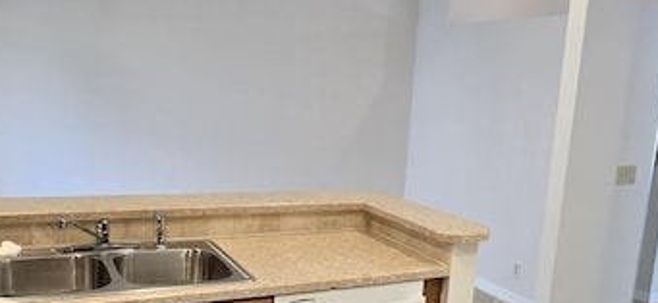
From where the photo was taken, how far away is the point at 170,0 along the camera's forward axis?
4.89 m

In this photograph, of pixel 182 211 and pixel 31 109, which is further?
pixel 31 109

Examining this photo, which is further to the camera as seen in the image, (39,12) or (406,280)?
(39,12)

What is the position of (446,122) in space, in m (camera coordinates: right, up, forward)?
(0.99, 0.24, 5.28)

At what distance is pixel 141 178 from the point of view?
496cm

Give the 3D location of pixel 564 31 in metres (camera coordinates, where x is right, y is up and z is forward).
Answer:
(1.51, 0.76, 4.03)

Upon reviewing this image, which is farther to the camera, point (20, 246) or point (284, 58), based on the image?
point (284, 58)

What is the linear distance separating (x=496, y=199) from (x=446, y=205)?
0.64m

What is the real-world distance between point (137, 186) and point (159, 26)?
1.21 m

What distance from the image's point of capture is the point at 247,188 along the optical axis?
534 centimetres

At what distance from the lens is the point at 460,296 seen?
2.21 metres

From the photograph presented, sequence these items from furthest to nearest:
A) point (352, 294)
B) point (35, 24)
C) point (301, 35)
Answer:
point (301, 35) > point (35, 24) > point (352, 294)

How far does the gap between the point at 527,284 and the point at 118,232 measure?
3031 millimetres

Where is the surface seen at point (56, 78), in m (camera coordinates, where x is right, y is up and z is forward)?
(-1.90, 0.50, 4.64)

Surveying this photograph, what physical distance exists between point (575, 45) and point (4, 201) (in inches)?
107

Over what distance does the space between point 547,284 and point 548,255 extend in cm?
16

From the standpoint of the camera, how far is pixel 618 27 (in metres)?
3.33

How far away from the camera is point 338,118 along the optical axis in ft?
18.4

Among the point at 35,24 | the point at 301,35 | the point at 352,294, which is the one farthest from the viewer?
the point at 301,35

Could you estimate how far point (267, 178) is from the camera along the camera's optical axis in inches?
212

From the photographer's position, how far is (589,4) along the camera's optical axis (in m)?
3.22

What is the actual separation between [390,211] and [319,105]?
10.2ft

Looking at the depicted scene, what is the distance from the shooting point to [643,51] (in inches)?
135
